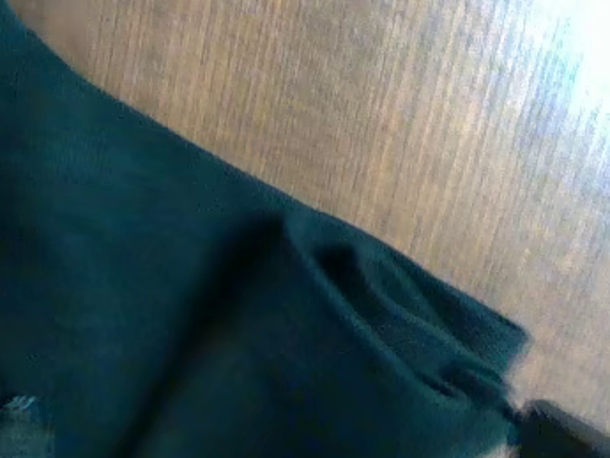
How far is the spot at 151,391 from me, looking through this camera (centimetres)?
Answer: 14.1
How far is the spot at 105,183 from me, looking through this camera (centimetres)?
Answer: 13.3
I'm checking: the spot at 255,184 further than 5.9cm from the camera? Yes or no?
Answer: Yes
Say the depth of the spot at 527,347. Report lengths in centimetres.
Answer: 13.6
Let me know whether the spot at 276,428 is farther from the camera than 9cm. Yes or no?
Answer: Yes
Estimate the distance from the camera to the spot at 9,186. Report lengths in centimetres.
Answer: 13.6
